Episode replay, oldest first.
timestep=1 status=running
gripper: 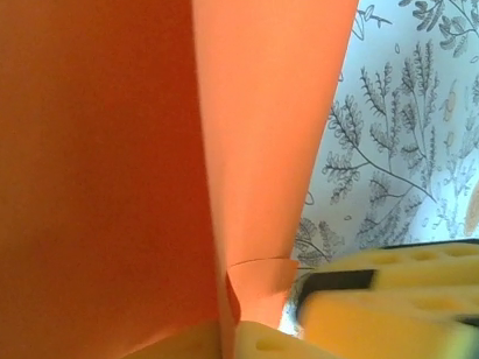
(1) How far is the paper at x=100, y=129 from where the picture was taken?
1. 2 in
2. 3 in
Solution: 2. 3 in
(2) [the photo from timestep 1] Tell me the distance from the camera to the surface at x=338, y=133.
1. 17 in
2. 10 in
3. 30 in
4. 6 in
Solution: 4. 6 in
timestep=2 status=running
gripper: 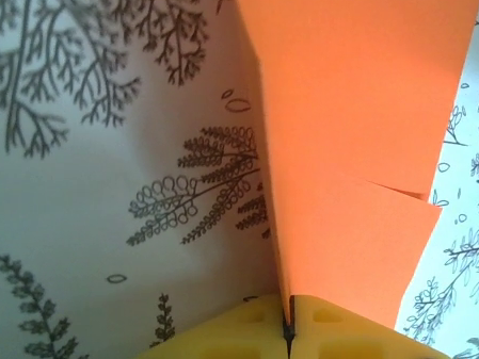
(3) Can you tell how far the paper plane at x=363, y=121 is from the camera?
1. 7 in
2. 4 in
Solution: 2. 4 in
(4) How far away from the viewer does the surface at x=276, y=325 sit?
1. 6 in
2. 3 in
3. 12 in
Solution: 2. 3 in
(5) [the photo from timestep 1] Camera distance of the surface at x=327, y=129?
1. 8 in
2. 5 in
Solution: 2. 5 in
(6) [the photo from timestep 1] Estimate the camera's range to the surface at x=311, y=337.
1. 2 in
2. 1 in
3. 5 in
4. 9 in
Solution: 3. 5 in
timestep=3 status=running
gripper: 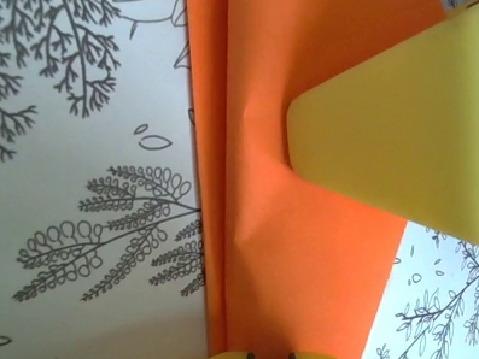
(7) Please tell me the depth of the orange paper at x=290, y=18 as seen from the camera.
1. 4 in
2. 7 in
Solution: 1. 4 in
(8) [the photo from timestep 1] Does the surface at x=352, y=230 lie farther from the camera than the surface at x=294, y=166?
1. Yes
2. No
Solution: 1. Yes
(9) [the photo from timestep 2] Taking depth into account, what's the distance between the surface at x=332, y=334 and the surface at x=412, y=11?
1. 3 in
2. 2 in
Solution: 1. 3 in
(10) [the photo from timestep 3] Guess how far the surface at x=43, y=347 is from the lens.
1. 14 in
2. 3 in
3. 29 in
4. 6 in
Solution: 2. 3 in
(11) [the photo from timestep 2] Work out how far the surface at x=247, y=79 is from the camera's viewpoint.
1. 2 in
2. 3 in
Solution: 2. 3 in
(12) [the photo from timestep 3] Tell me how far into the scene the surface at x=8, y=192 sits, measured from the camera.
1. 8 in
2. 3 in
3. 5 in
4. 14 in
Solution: 2. 3 in
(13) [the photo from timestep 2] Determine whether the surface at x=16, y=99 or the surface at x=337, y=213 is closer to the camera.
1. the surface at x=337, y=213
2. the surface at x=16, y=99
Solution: 2. the surface at x=16, y=99
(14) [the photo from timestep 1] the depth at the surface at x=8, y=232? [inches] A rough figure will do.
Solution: 3 in
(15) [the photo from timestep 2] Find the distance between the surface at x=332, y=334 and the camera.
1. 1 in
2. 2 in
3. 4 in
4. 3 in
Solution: 4. 3 in
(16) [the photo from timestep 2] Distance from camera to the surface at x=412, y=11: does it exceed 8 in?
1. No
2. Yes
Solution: 1. No
